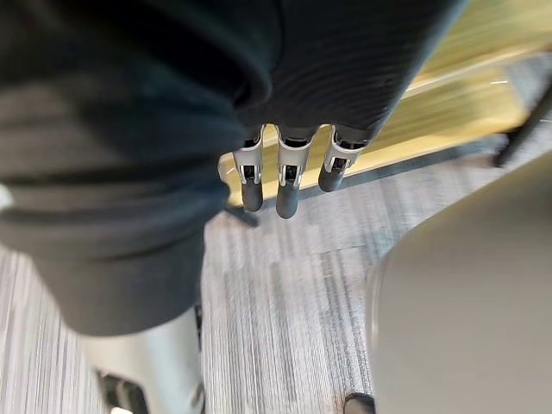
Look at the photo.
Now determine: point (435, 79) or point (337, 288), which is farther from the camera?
Point (337, 288).

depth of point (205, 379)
62.7 centimeters.

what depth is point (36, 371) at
84.4 centimeters.

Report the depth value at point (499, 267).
12.2 centimeters.

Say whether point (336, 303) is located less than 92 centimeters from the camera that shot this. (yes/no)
Yes.

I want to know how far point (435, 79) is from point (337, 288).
41.0 centimeters.

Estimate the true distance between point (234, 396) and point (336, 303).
32.1 centimeters.

